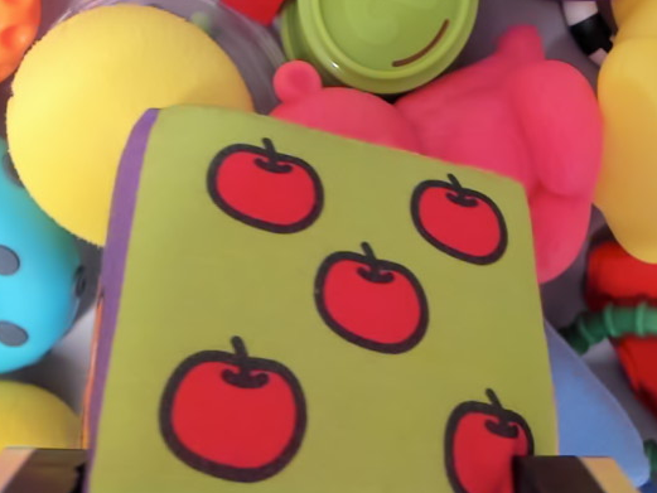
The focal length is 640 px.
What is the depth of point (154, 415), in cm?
8.9
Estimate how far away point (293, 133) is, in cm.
11.2
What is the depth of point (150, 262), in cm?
9.7
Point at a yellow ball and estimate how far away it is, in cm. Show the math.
Position in the image: (116, 62)
Edges: (25, 183), (197, 28)
Size in pixels = sqrt((197 - 25)^2 + (183 - 28)^2) = 232 px
Actual size: about 5.5 cm
Depth = focal length * actual size / size in pixels = 640 * 5.5 / 232 = 15.2 cm
